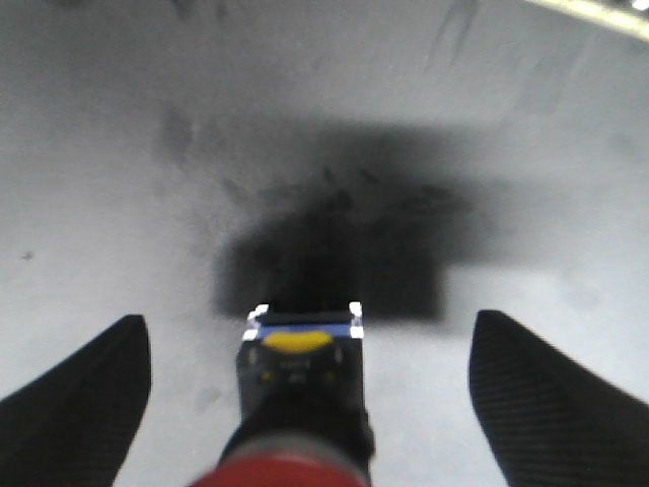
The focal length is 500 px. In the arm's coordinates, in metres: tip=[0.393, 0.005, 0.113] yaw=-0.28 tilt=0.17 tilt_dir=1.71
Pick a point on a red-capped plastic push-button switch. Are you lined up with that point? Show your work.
Red-capped plastic push-button switch: at (299, 416)
Where the gripper would land: (313, 346)
Error right in the picture ≈ -0.002 m
Error up in the picture ≈ -0.008 m
Picture right, in the arm's axes = (cos(yaw), sin(yaw)) = (cos(-0.28), sin(-0.28)) = (0.961, -0.276)
Picture up, in the arm's axes = (-sin(yaw), cos(yaw)) = (0.276, 0.961)
Move = error right × picture right + error up × picture up = -0.002 × (0.961, -0.276) + (-0.008) × (0.276, 0.961) = (-0.004, -0.007) m
Target = tip + move = (0.393, 0.005) + (-0.004, -0.007) = (0.389, -0.002) m
Distance to move = √((-0.004)² + (-0.007)²) = 0.008 m
Lined up (within 0.02 m)? 0.008 < 0.02, so yes
